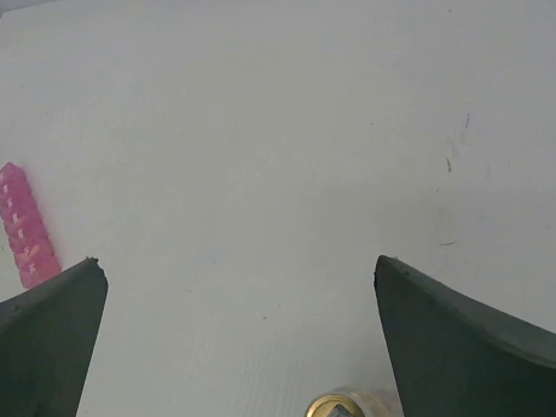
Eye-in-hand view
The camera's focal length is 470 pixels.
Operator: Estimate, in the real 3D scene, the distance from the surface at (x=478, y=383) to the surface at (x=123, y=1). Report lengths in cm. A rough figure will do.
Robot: It's about 74 centimetres.
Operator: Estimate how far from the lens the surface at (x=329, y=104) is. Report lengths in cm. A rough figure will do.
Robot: I'd say 47 centimetres.
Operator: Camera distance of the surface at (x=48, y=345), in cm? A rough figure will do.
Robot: The depth is 10 centimetres.
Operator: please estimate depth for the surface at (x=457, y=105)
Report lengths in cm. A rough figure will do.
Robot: Estimated at 42 centimetres.
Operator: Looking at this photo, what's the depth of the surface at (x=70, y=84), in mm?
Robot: Looks like 652 millimetres.
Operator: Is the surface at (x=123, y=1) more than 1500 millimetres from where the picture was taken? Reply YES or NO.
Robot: NO.
